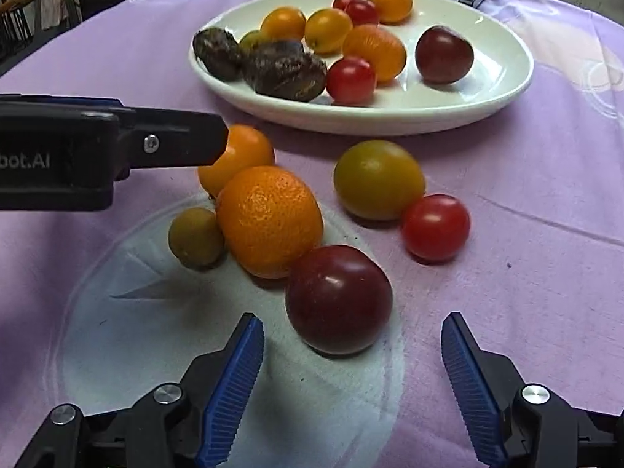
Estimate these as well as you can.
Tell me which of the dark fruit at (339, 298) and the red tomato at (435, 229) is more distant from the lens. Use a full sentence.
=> Of the pair the dark fruit at (339, 298) and the red tomato at (435, 229), the one farther out is the red tomato.
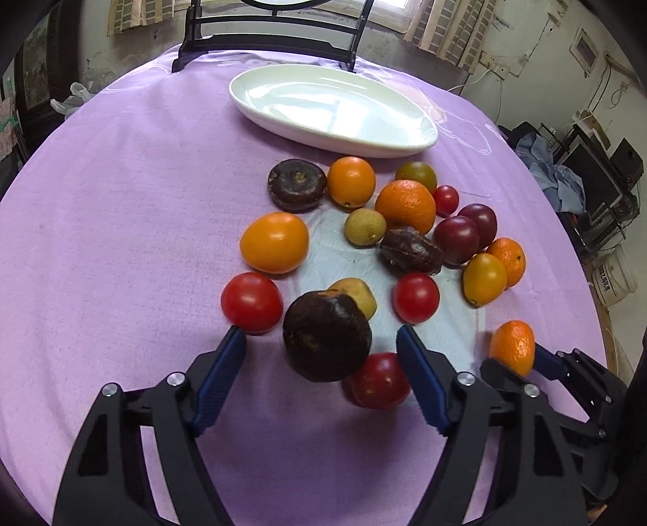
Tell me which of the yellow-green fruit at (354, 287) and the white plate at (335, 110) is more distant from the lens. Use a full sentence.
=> Of the pair the yellow-green fruit at (354, 287) and the white plate at (335, 110), the one farther out is the white plate.
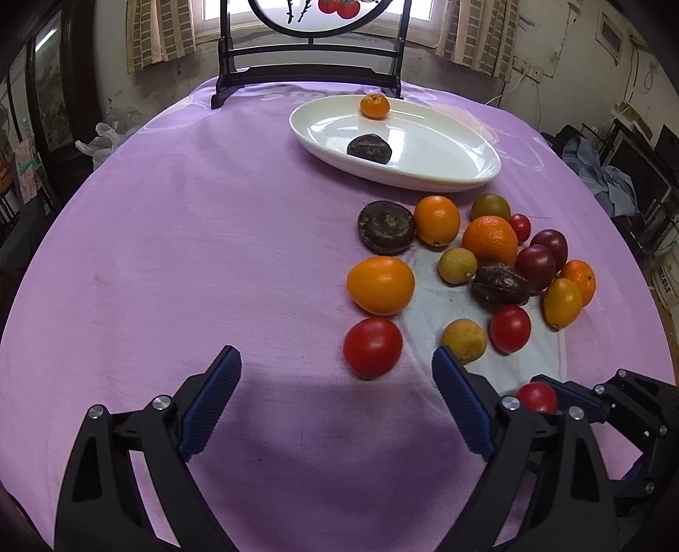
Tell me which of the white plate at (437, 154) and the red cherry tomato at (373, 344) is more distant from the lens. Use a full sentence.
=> Of the pair the white plate at (437, 154) and the red cherry tomato at (373, 344), the one farther out is the white plate.
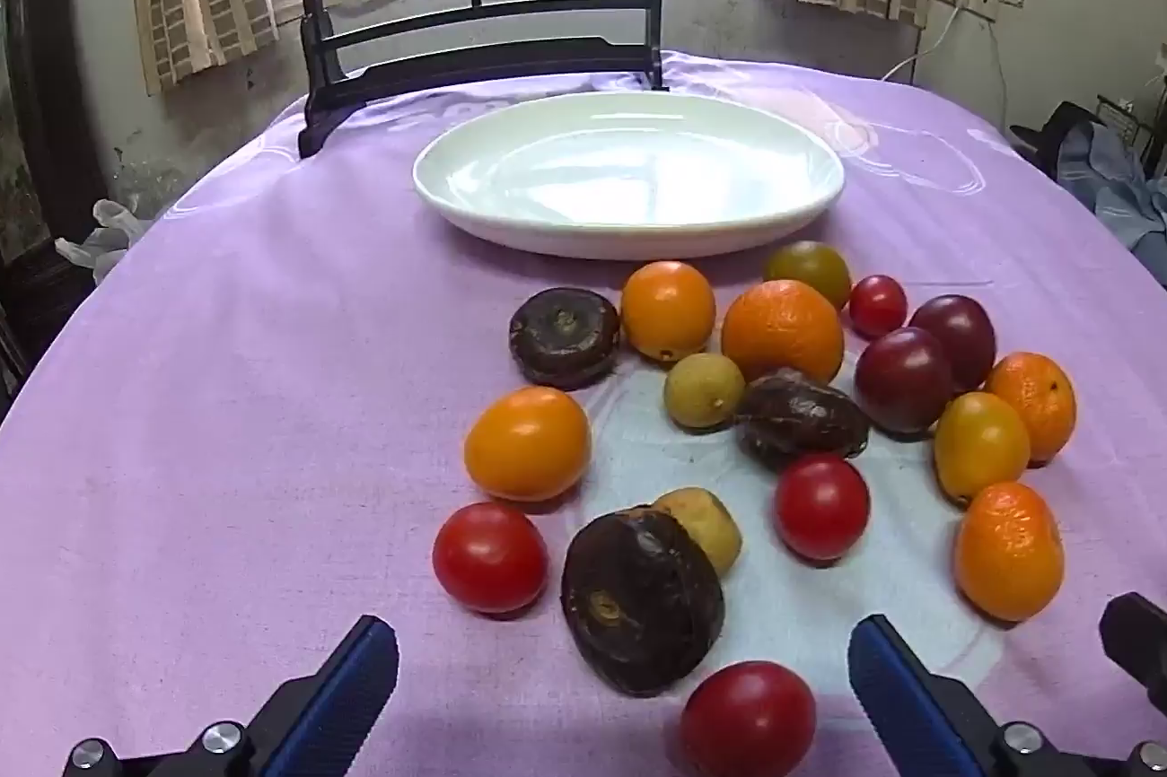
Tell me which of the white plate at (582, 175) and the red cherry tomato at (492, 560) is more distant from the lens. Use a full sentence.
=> Of the pair the white plate at (582, 175) and the red cherry tomato at (492, 560), the one farther out is the white plate.
